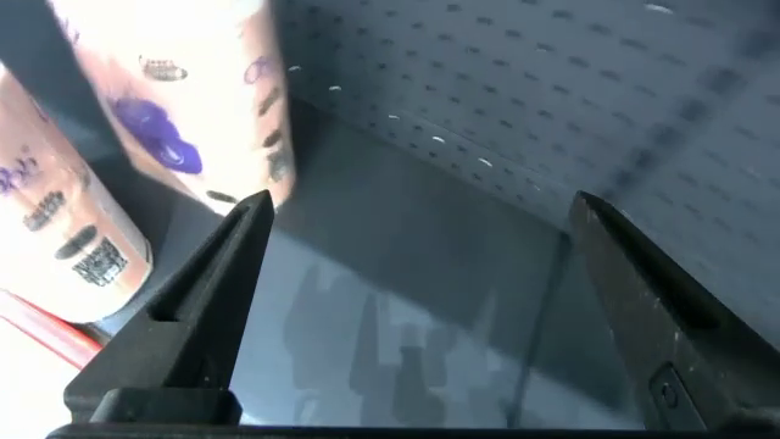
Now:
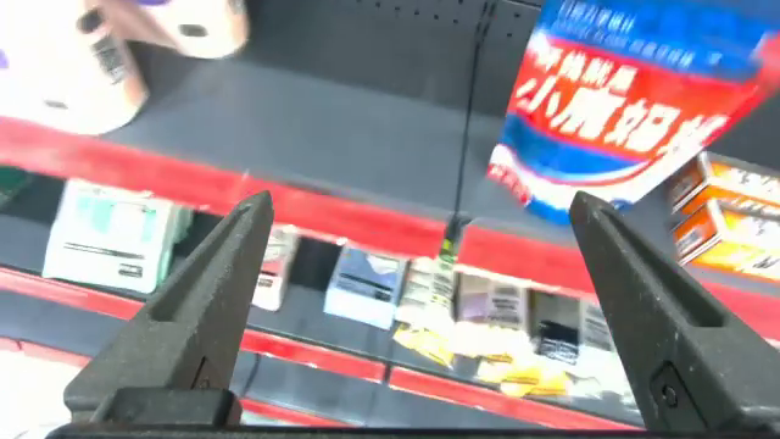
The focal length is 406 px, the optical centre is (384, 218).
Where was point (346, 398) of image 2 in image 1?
out of view
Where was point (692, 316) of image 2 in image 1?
on the gripper
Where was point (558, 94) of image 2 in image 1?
out of view
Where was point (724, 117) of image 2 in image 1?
out of view
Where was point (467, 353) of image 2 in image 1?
out of view
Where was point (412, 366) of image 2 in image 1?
out of view
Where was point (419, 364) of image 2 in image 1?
out of view
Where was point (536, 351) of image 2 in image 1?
out of view
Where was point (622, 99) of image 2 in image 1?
out of view
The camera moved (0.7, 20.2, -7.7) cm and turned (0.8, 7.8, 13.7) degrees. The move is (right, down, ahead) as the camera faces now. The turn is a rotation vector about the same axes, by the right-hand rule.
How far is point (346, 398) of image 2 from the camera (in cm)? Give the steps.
Same point in image 1: out of view, so can't triangulate
Depth ≈ 96.6 cm
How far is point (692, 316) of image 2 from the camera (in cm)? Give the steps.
Same point in image 1: it moves with the camera, so can't triangulate
Depth ≈ 8.4 cm
